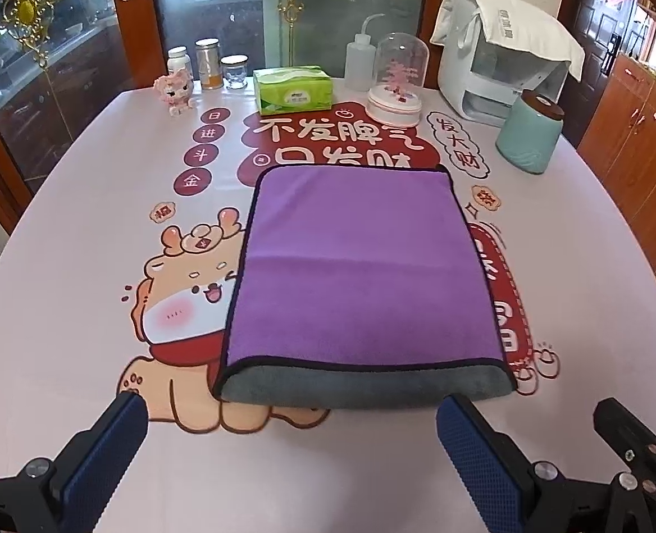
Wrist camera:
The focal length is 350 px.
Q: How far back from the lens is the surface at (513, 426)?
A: approximately 28.7 centimetres
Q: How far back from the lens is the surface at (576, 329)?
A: approximately 36.5 centimetres
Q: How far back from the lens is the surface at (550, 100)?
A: approximately 49.8 centimetres
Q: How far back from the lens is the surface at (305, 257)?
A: approximately 38.2 centimetres
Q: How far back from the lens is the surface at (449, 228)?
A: approximately 43.4 centimetres
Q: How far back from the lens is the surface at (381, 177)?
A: approximately 48.3 centimetres
